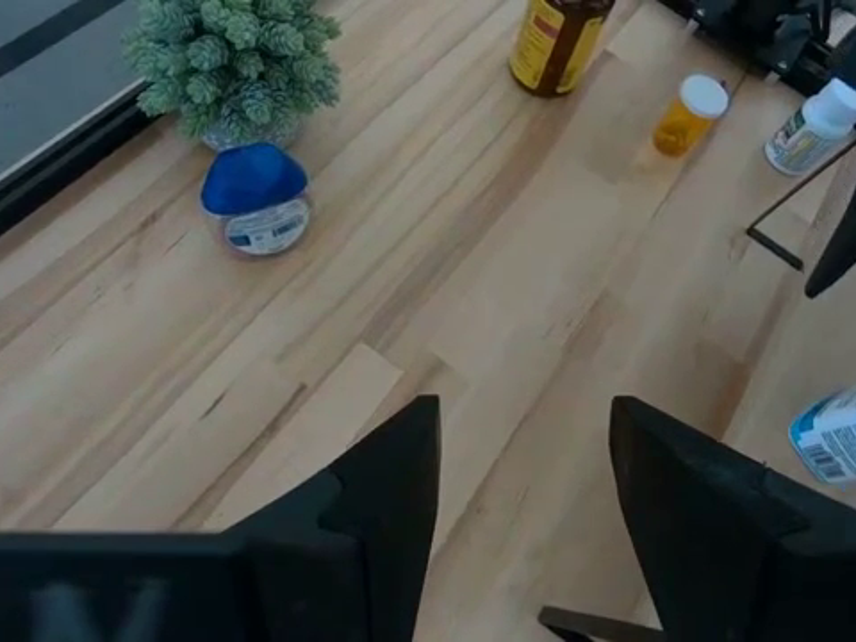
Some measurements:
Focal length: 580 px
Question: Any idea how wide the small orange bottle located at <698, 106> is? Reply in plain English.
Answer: Close to 1.6 inches.

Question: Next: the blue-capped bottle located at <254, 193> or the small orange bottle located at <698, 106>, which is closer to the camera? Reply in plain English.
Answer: The blue-capped bottle.

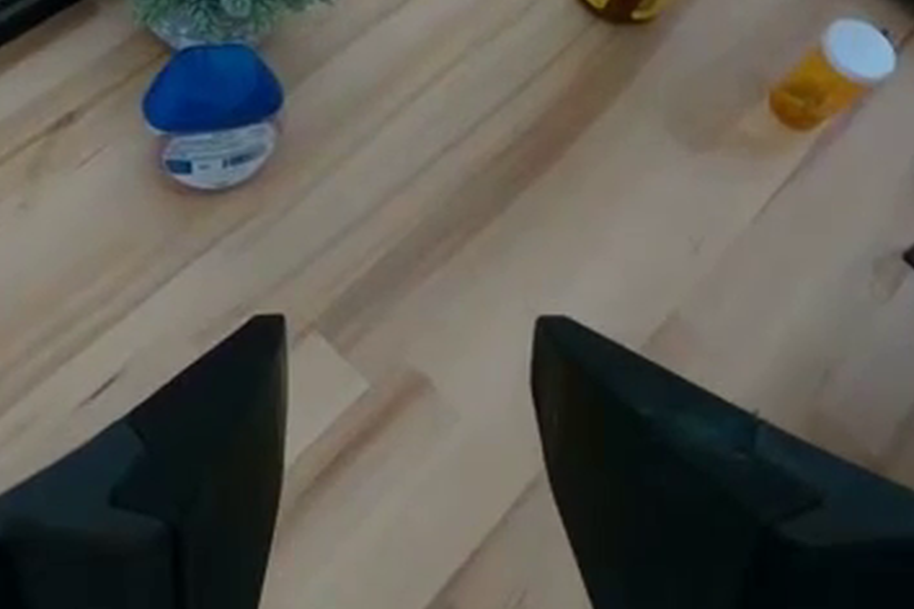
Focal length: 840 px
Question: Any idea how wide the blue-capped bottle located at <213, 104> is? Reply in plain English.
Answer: Close to 2.5 inches.

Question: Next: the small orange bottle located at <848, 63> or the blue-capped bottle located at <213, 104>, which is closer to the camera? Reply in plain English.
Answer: The blue-capped bottle.

